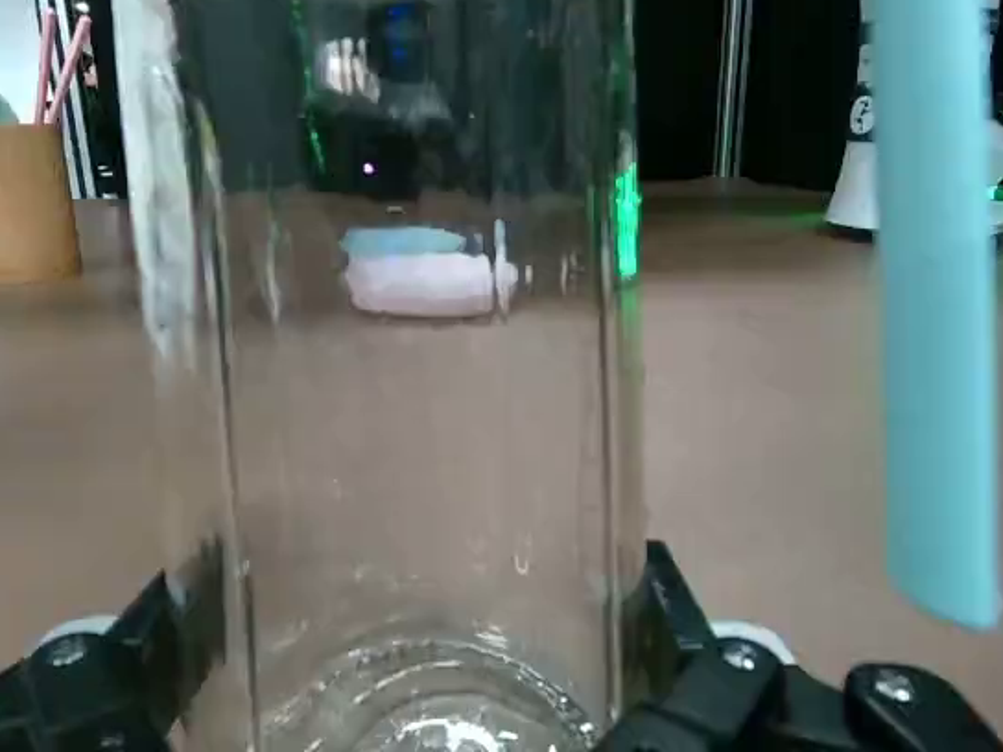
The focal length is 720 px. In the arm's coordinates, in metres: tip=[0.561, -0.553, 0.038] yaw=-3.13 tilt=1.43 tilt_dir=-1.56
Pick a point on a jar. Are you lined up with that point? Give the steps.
Jar: pixel (378, 80)
Going straight down, the gripper lands at: (441, 698)
Gap right in the image ≈ 0.000 m
Gap up in the image ≈ -0.026 m, after correcting for the viewing angle (in raw pixels, the point is above the landing spot)
Image right, in the arm's axes = (cos(yaw), sin(yaw)) = (cos(-3.13), sin(-3.13)) = (-1.000, -0.012)
Image up, in the arm's axes = (-sin(yaw), cos(yaw)) = (0.012, -1.000)
Move = gap right × image right + gap up × image up = 0.000 × (-1.000, -0.012) + (-0.026) × (0.012, -1.000) = (0.000, 0.026) m
Goal = tip + move = (0.561, -0.553) + (0.000, 0.026) = (0.561, -0.527) m
Length of the move = √(0.000² + 0.026²) = 0.026 m
Lined up (within 0.02 m)? 0.026 ≥ 0.02, so no
